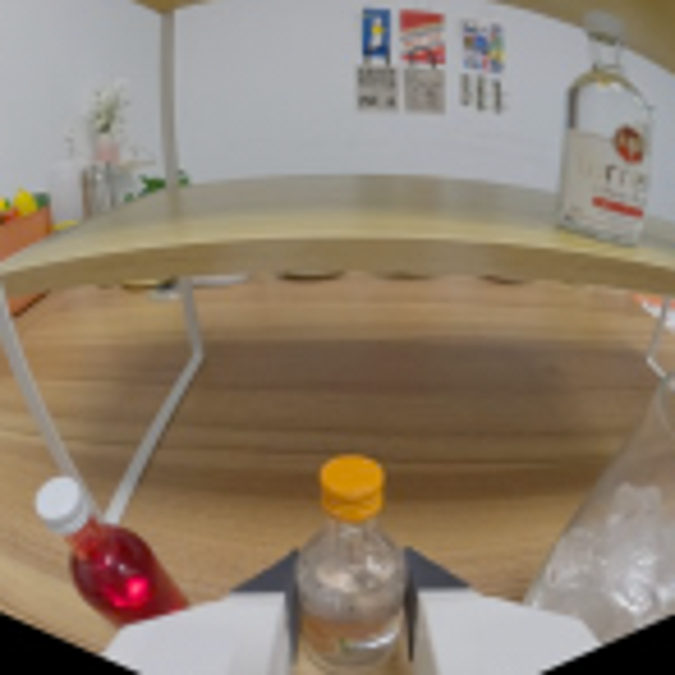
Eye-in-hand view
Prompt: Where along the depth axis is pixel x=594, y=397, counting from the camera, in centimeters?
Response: The camera is 29.6 cm from pixel x=594, y=397.

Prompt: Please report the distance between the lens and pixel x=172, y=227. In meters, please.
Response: The depth is 0.134 m.

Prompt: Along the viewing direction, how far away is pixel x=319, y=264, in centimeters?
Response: Pixel x=319, y=264 sits about 11.0 cm away.

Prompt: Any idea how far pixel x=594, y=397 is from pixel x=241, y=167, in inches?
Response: Around 73.1 in.

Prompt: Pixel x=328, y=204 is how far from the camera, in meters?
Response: About 0.155 m.

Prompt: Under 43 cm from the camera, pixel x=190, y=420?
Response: Yes.

